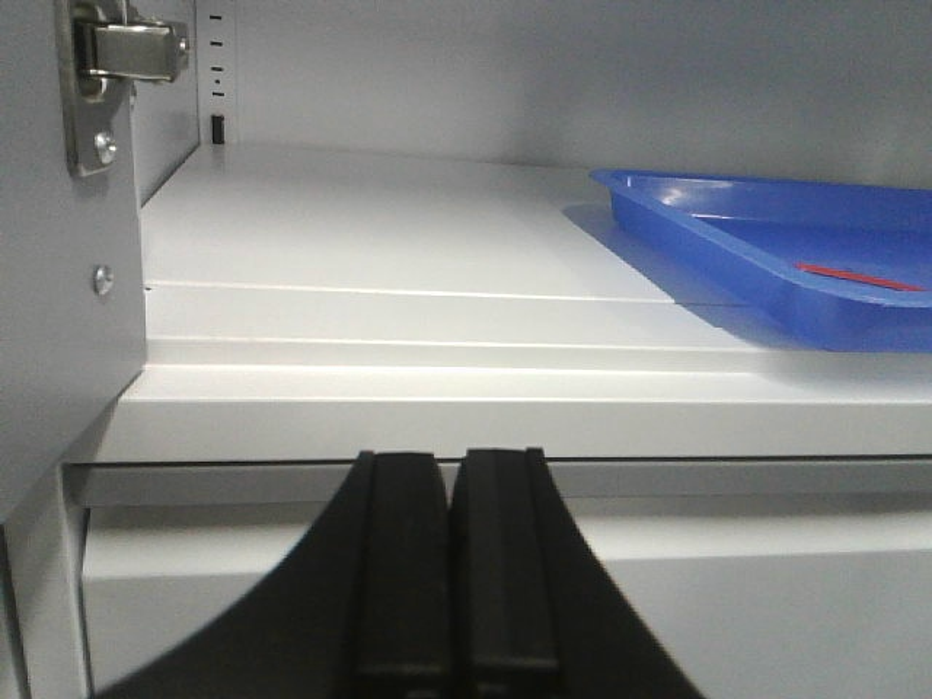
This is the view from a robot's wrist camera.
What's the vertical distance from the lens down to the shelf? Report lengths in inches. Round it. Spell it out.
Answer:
five inches
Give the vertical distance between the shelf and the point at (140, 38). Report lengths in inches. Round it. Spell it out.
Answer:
four inches
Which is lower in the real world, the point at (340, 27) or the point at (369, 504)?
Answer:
the point at (369, 504)
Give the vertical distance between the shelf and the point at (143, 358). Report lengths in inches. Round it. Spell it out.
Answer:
zero inches
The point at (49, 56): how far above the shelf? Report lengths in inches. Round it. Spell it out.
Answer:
four inches
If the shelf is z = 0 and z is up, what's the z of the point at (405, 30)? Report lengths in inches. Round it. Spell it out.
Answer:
three inches
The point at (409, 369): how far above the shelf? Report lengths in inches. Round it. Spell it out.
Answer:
zero inches
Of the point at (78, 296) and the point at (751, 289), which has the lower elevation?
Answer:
the point at (751, 289)
